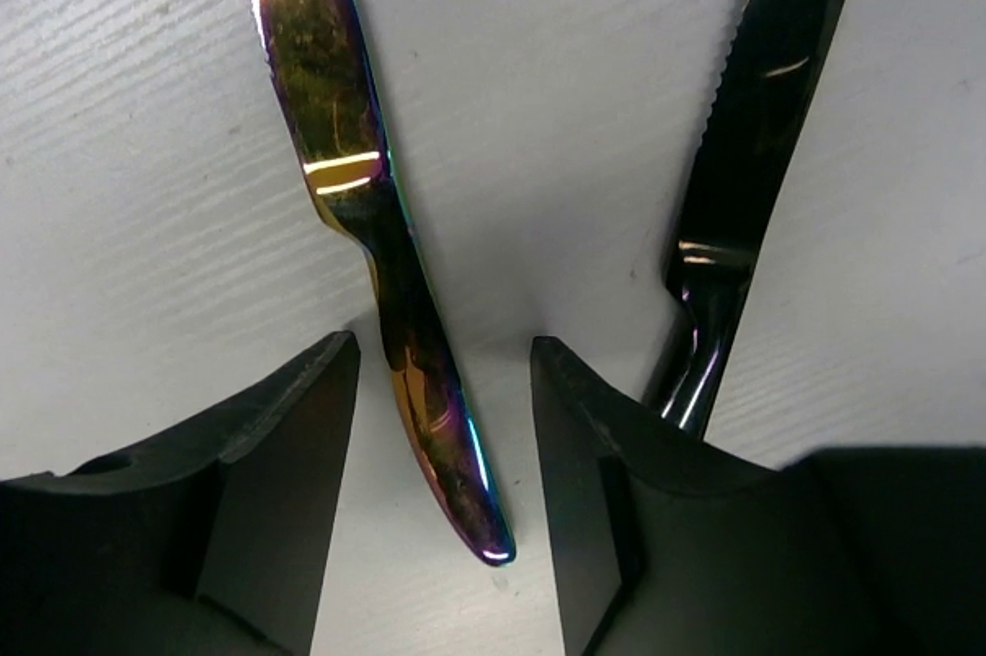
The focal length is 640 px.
Would the iridescent purple knife located at x=335, y=118 have to move leftward in the image to sit directly above or below the black knife located at x=751, y=150?
a: yes
b: no
b: no
Starting at the iridescent purple knife located at x=335, y=118 in the picture, which horizontal direction leads toward the black knife located at x=751, y=150, left or right?
a: left
b: right
b: right
